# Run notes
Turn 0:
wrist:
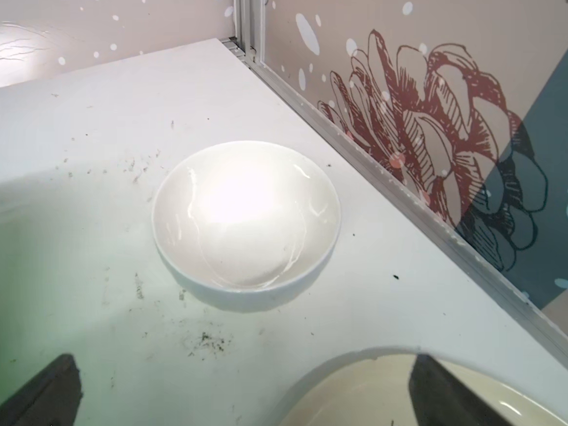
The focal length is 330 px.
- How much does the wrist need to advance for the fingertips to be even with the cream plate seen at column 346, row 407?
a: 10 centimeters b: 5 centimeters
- b: 5 centimeters
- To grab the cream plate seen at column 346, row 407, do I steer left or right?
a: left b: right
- b: right
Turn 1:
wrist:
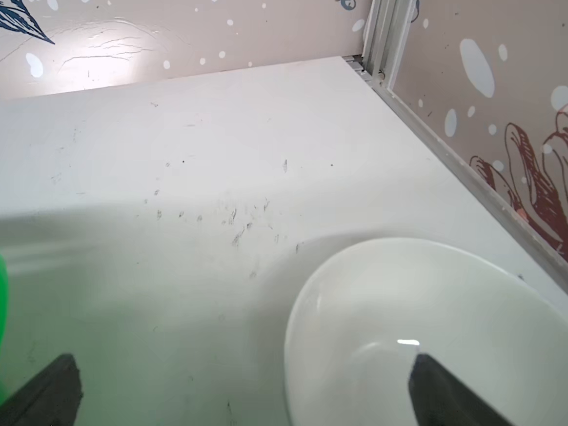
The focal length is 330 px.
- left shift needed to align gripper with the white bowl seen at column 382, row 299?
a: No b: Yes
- a: No
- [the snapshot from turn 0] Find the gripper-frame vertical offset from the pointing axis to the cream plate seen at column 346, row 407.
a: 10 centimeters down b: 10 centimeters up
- a: 10 centimeters down
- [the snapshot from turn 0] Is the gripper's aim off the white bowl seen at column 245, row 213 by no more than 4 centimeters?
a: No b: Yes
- a: No
